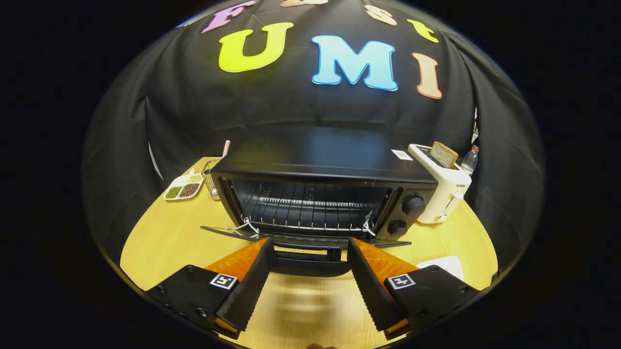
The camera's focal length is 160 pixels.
Query: the depth at the white pop-up toaster at (444, 188)?
A. 264 millimetres B. 161 millimetres C. 433 millimetres
Result: A
Query: The white pop-up toaster at (444, 188) and the black toaster oven at (320, 194): distance?
A. 669 millimetres B. 1019 millimetres C. 288 millimetres D. 439 millimetres
Result: C
Query: Range to the black toaster oven at (320, 194)?
A. 360 millimetres B. 172 millimetres
Result: A
Query: What's the distance to the surface at (340, 158) from the camera position?
A. 347 millimetres B. 219 millimetres
Result: B
Query: I need the actual distance from the surface at (372, 275) to the surface at (335, 193), not the on-screen one.
A. 284 millimetres B. 193 millimetres
Result: A
